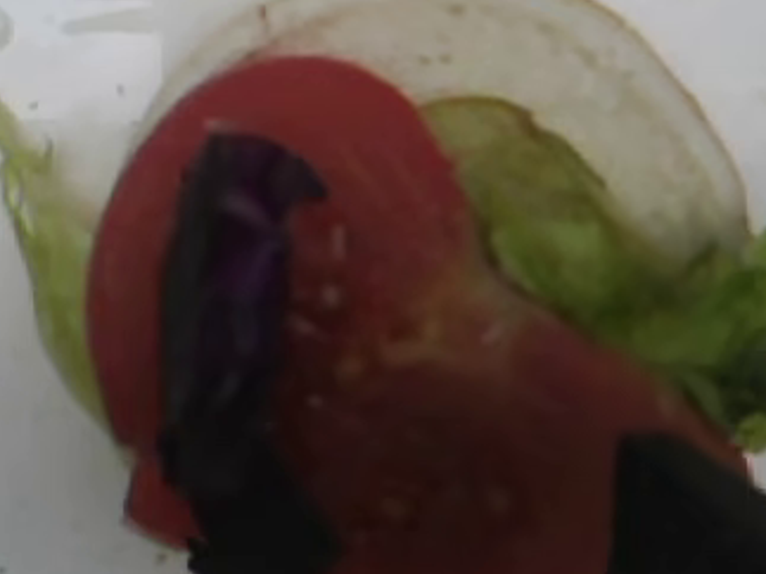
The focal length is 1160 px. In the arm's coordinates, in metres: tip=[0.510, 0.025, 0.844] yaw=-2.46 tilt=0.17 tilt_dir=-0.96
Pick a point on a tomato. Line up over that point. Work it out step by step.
Tomato: pixel (397, 425)
Spot straight below the gripper: (273, 452)
Offset right in the image: about 0.015 m
Offset up in the image: about 0.002 m
Image right, in the arm's axes = (cos(yaw), sin(yaw)) = (cos(-2.46), sin(-2.46)) = (-0.777, -0.630)
Image up, in the arm's axes = (-sin(yaw), cos(yaw)) = (0.630, -0.777)
Move = offset right * image right + offset up * image up = 0.015 * (-0.777, -0.630) + 0.002 * (0.630, -0.777) = (-0.010, -0.011) m
New position = tip + move = (0.510, 0.025) + (-0.010, -0.011) = (0.500, 0.014) m
Distance to move = sqrt((-0.010)^2 + (-0.011)^2) = 0.015 m
Already lined up (within 0.02 m)? 0.015 < 0.02, so yes
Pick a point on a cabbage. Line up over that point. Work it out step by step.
Cabbage: pixel (235, 364)
Spot straight below the gripper: (273, 452)
Offset right in the image: about -0.005 m
Offset up in the image: about 0.013 m
Image right, in the arm's axes = (cos(yaw), sin(yaw)) = (cos(-2.46), sin(-2.46)) = (-0.777, -0.630)
Image up, in the arm's axes = (-sin(yaw), cos(yaw)) = (0.630, -0.777)
Move = offset right * image right + offset up * image up = -0.005 * (-0.777, -0.630) + 0.013 * (0.630, -0.777) = (0.012, -0.007) m
New position = tip + move = (0.510, 0.025) + (0.012, -0.007) = (0.522, 0.018) m
Distance to move = sqrt(0.012^2 + (-0.007)^2) = 0.014 m
Already lined up (within 0.02 m)? 0.014 < 0.02, so yes
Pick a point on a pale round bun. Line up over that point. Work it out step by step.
Pale round bun: pixel (586, 93)
Spot straight below the gripper: (273, 452)
Offset right in the image: about 0.040 m
Offset up in the image: about 0.041 m
Image right, in the arm's axes = (cos(yaw), sin(yaw)) = (cos(-2.46), sin(-2.46)) = (-0.777, -0.630)
Image up, in the arm's axes = (-sin(yaw), cos(yaw)) = (0.630, -0.777)
Move = offset right * image right + offset up * image up = 0.040 * (-0.777, -0.630) + 0.041 * (0.630, -0.777) = (-0.005, -0.057) m
New position = tip + move = (0.510, 0.025) + (-0.005, -0.057) = (0.505, -0.032) m
Distance to move = sqrt((-0.005)^2 + (-0.057)^2) = 0.057 m
Already lined up (within 0.02 m)? 0.057 >= 0.02, so no
